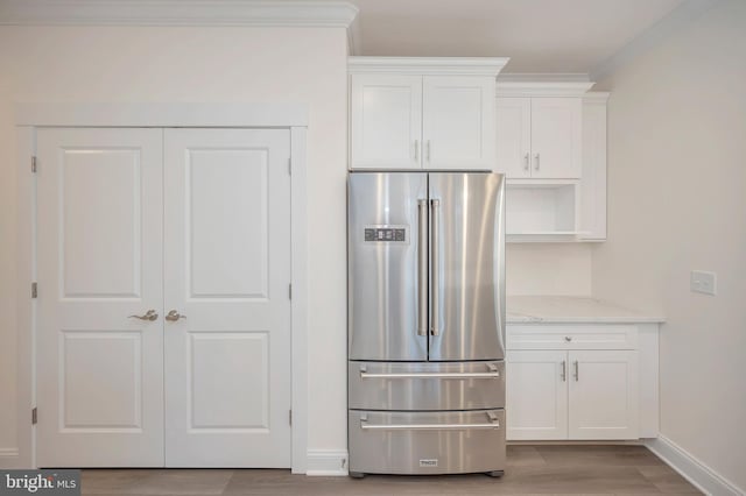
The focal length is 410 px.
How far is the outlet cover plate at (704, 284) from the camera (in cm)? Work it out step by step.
Endpoints: (690, 283), (716, 283)
Real size ≈ 14.9 cm
Apparent size = 716 − 690 = 26 px
Depth = focal length × real size / apparent size = 410 × 14.9 / 26 = 235.0 cm
